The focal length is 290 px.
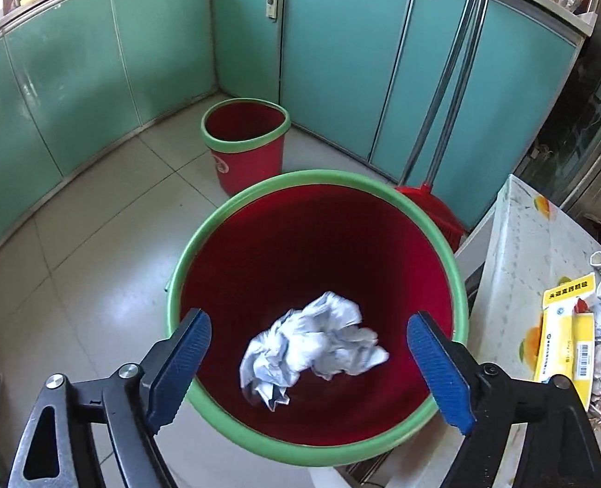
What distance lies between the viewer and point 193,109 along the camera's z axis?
1161 mm

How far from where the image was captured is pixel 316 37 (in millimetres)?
714

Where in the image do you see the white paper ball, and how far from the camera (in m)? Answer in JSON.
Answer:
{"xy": [313, 354], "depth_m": 0.151}

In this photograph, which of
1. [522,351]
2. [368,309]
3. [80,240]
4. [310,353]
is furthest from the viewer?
[80,240]

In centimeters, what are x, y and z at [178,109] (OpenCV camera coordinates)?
(-56.9, -61.5, 112.9)

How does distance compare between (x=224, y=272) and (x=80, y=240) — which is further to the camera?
(x=80, y=240)

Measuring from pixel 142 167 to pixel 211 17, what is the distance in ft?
2.342

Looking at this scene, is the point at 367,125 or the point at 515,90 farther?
the point at 367,125

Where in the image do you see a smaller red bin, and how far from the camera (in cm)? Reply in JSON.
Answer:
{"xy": [246, 146], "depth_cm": 64.8}

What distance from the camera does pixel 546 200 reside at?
33.1 cm

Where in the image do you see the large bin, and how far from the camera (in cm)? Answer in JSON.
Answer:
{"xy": [317, 247], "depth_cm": 33.0}

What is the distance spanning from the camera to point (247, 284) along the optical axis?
1.064ft

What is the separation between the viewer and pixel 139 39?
0.731 metres

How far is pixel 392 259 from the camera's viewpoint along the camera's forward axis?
29.2 centimetres

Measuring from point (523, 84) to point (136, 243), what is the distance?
112.6cm

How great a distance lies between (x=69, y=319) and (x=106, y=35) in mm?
946

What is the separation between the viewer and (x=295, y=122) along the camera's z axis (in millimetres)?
1034

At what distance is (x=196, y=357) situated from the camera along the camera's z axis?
0.095 meters

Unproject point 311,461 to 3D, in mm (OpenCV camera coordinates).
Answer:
(6, 132, 135)

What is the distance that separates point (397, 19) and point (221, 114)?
1.857ft
